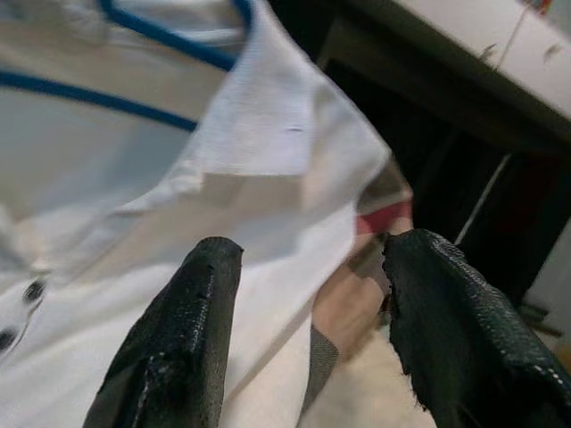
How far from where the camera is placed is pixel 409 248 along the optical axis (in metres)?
0.090

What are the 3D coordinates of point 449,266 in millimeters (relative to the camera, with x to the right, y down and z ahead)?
(34, 12, 74)

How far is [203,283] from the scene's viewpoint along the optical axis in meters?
0.075

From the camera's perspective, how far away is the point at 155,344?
6.0 cm

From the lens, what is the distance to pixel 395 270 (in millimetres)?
97

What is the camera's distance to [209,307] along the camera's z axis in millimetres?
69

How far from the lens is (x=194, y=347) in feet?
0.197

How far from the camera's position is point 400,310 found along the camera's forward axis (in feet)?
0.321

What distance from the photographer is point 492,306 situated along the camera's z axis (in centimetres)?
6.4

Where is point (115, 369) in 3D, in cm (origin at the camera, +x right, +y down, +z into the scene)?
(-2.8, 2.7, 6.1)

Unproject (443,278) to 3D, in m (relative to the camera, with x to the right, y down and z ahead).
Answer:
(0.033, 0.014, 0.075)

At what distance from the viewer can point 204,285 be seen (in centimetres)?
7.4
